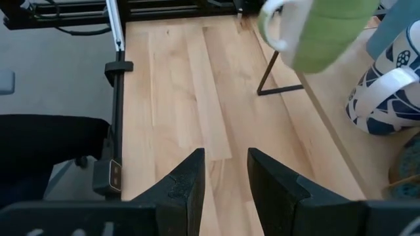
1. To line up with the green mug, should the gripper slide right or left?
right
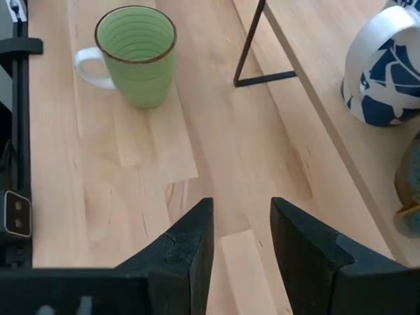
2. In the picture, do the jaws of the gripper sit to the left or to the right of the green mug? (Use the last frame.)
right
